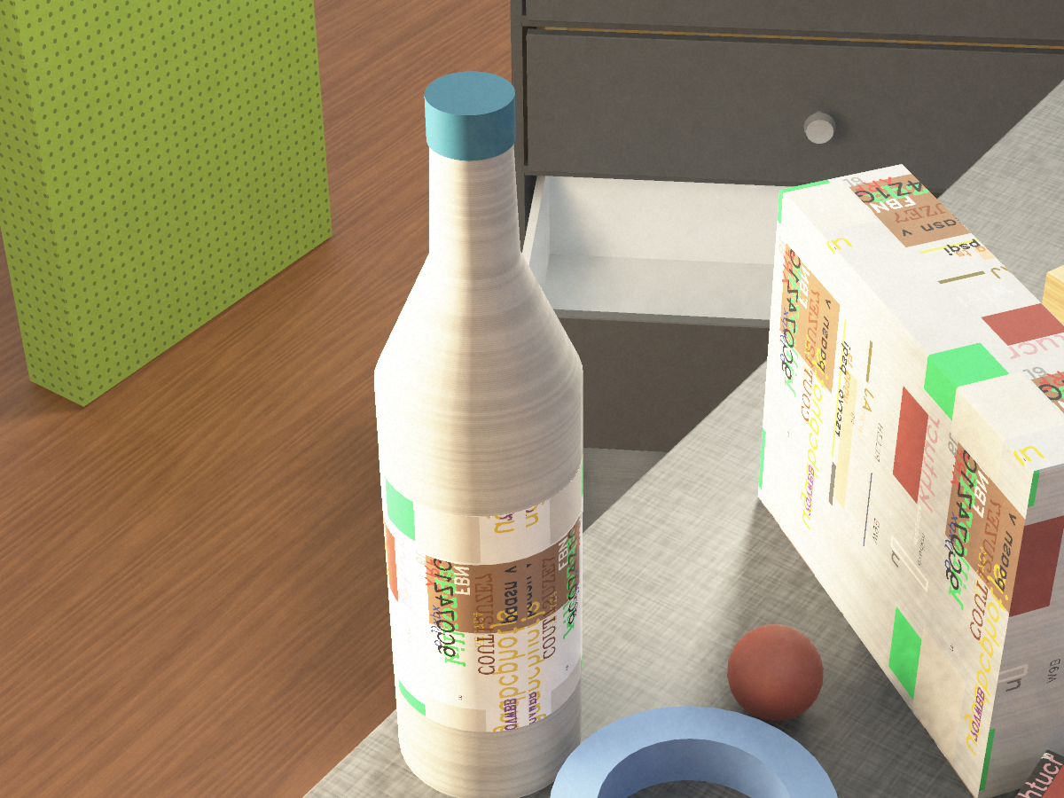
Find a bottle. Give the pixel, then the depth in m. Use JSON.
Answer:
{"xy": [481, 477], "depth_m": 0.746}

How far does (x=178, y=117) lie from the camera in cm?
238.7

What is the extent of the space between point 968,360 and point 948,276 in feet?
0.188

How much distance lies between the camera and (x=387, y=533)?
0.794m

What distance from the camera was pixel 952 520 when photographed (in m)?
0.809

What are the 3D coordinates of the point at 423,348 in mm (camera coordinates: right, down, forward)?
(-38, -18, 734)

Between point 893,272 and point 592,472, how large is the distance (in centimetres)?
145.8

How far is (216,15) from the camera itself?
2.380 meters

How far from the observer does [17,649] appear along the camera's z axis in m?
2.113

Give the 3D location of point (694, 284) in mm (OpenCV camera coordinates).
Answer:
(159, -112, 2054)

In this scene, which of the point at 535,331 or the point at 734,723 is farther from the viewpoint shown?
the point at 734,723

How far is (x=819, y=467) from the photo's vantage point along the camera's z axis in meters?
0.920

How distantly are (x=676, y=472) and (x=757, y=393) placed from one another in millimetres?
77

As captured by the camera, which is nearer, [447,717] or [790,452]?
[447,717]

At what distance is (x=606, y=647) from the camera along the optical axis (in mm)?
917

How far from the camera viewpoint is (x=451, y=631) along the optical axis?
0.793m

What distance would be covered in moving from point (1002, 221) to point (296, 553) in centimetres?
118.6

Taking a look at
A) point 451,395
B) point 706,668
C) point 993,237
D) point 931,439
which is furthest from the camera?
point 993,237
